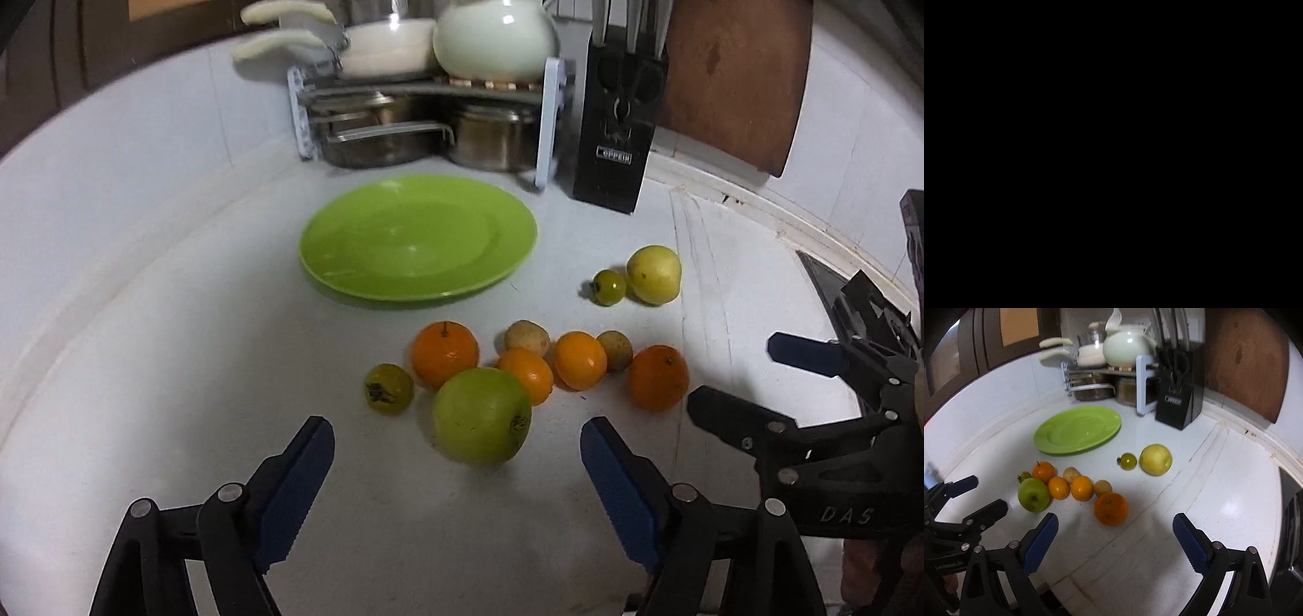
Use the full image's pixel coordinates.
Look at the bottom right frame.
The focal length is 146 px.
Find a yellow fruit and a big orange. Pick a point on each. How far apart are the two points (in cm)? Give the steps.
Yellow fruit: pixel (1156, 459), depth ≈ 20.7 cm
Big orange: pixel (1111, 508), depth ≈ 16.4 cm
Difference in the image plane ≈ 8.8 cm
Depth difference = 20.7 - 16.4 = 4.3 cm
Total distance = √(difference in the image plane² + depth difference²) = √(8.8² + 4.3²) = 9.8 cm
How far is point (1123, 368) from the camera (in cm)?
32.2
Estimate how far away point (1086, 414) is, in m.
0.399
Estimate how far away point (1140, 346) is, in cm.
25.9
